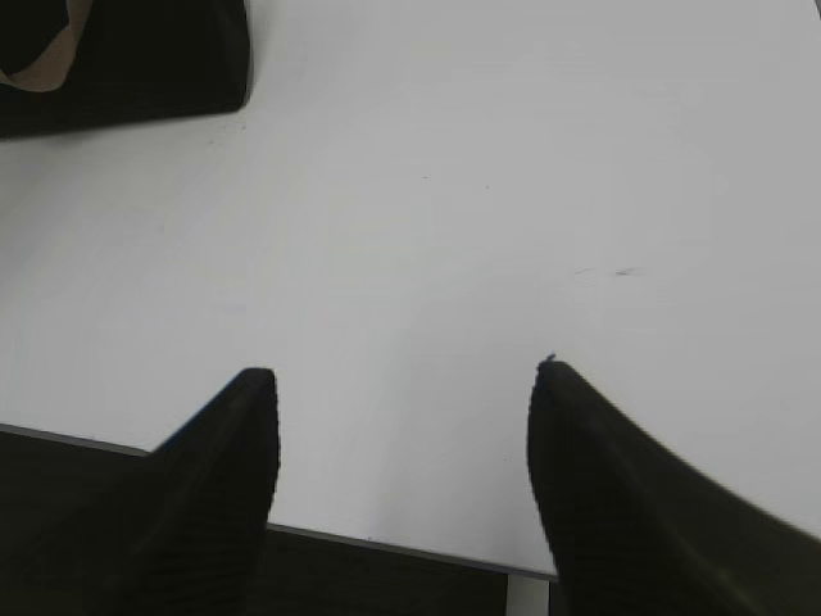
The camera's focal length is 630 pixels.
**if the hand moves 200 mm straight ahead, does it still fall short of the bag at (84, 63)
Answer yes or no.**
Yes

**The bag at (84, 63), left of the hand or right of it?**
Left

**Vertically, in the tool's frame, how far is it from the tool tip's line to the bag at (84, 63)? I need it in mm.**
34 mm up

